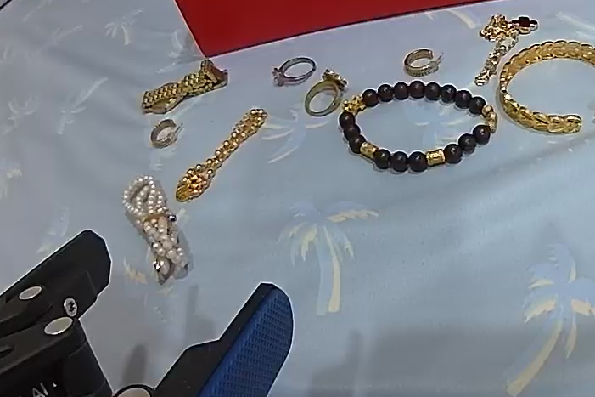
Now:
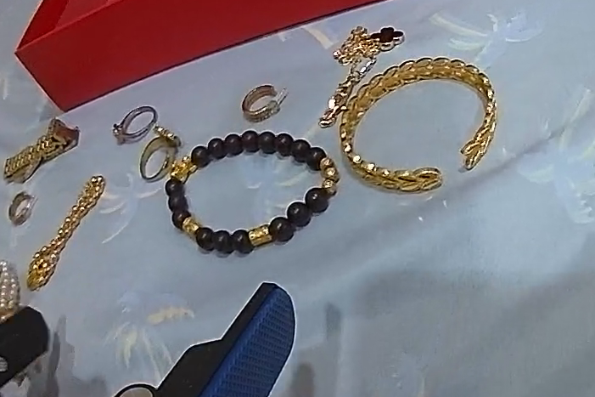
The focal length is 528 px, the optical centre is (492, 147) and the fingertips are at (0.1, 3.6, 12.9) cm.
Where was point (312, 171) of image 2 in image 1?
[474, 114]
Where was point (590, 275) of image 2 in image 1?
out of view
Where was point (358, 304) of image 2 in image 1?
[520, 211]
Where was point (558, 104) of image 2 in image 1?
out of view
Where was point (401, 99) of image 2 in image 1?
[541, 70]
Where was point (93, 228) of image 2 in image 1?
[256, 151]
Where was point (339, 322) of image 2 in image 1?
[505, 222]
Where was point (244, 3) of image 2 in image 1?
out of view
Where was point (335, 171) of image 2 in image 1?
[495, 115]
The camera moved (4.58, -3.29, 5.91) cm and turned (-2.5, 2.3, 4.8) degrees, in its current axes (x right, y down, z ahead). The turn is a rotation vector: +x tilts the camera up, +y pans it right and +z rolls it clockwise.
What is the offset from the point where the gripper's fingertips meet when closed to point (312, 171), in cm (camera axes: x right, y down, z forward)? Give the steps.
In image 1: (474, 114)
Lens distortion: small
Without the rotation = (474, 114) rotated by (2.5, -2.3, -4.8) degrees = (449, 93)
Disparity in x = 449 − 312 = 137 px
Pixels from centre = 449 − 492 = -43 px
Depth = (focal length × move right − pixels from centre × move ahead) ÷ disparity = (528 × 4.58 − (-43) × 5.91) ÷ 137 = (2418.24 − (-254.13)) ÷ 137 = 2672.37 ÷ 137 = 19.5 cm
Right of the camera ≈ -6.9 cm
Down from the camera ≈ 0.9 cm
From the fingertips = (right, down, depth) − fingertips = (-6.9, 0.9, 19.5) − (0.1, 3.6, 12.9) = (-7.0, -2.7, 6.6) cm
Between the fingers? no
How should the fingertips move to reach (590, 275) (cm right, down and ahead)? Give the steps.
In image 1: out of view, so can't triangulate
Estimated depth ≈ 15.2 cm
Right of the camera = (x − centre x) × depth ÷ focal length = (590 − 492) × 15.2 ÷ 528 = 2.8 cm
Down from the camera = (y − centre y) × depth ÷ focal length = (275 − 147) × 15.2 ÷ 528 = 3.7 cm
From the fingertips = (right, down, depth) − fingertips = (2.8, 3.7, 15.2) − (0.1, 3.6, 12.9) = (2.7, 0.1, 2.3) cm
Between the fingers? no
